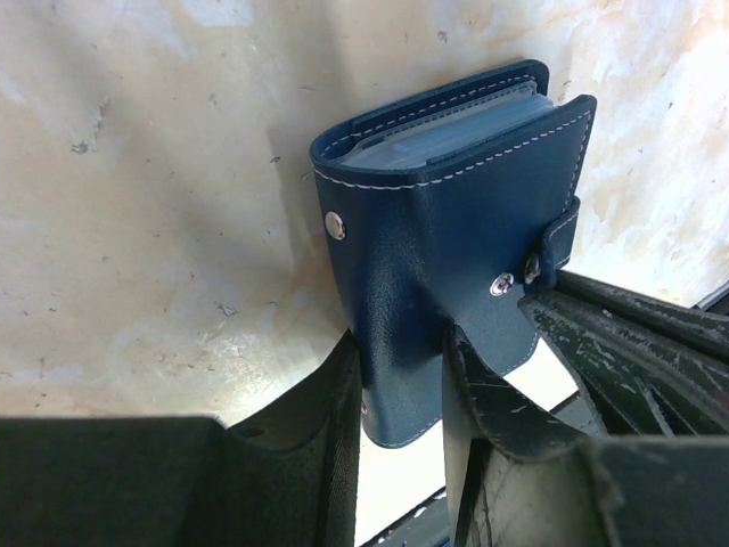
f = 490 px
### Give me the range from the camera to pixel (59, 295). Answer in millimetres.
Approximately 104 millimetres.

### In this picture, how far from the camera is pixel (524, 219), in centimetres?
About 12.8 centimetres.

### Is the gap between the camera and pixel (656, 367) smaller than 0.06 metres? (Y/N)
N.

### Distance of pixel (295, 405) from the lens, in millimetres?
Close to 88 millimetres.

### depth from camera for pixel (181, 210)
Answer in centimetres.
10.6 centimetres or so.

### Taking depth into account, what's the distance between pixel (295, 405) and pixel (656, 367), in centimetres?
8.6 centimetres or so.

